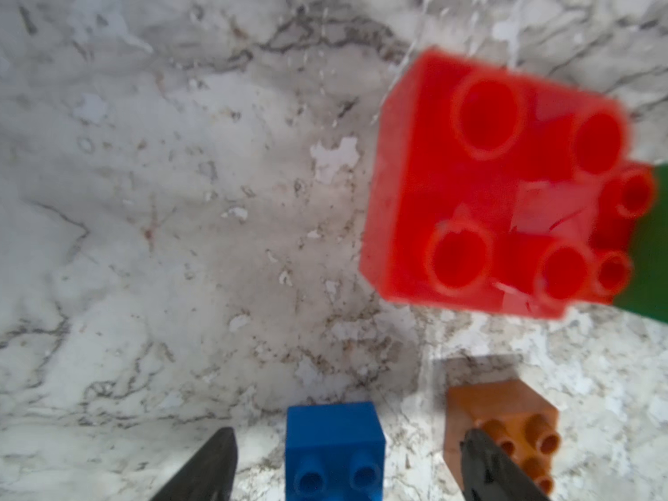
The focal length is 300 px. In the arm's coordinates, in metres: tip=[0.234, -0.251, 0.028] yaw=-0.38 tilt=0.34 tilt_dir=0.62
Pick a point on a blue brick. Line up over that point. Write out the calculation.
Blue brick: pixel (333, 460)
Where the gripper would land: (346, 440)
Error right in the picture ≈ -0.006 m
Error up in the picture ≈ -0.002 m
Picture right, in the arm's axes = (cos(yaw), sin(yaw)) = (cos(-0.38), sin(-0.38)) = (0.929, -0.371)
Picture up, in the arm's axes = (-sin(yaw), cos(yaw)) = (0.371, 0.929)
Move = error right × picture right + error up × picture up = -0.006 × (0.929, -0.371) + (-0.002) × (0.371, 0.929) = (-0.006, 0.000) m
Goal = tip + move = (0.234, -0.251) + (-0.006, 0.000) = (0.228, -0.251) m
Distance to move = √((-0.006)² + 0.000²) = 0.006 m
Already lined up (within 0.02 m)? 0.006 < 0.02, so yes
